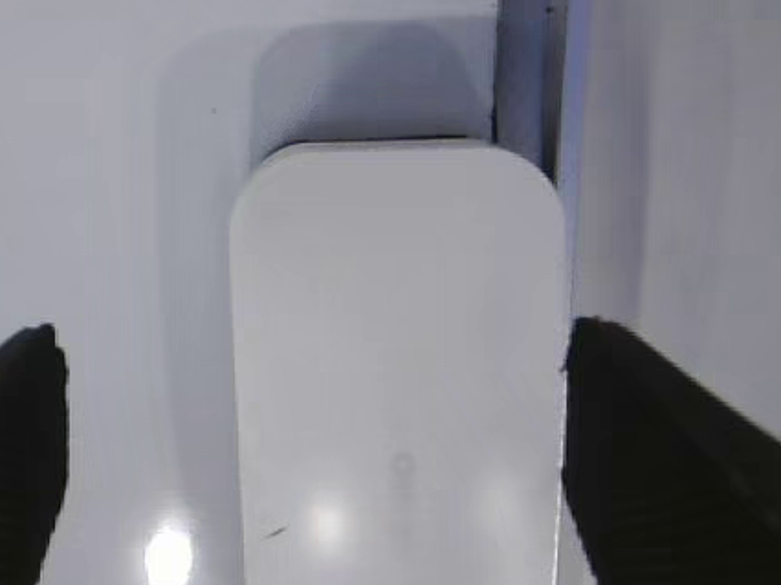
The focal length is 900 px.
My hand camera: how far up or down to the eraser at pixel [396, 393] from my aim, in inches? down 1.4
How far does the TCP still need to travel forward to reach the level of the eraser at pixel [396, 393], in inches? 1.7
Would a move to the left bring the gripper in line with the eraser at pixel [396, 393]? no
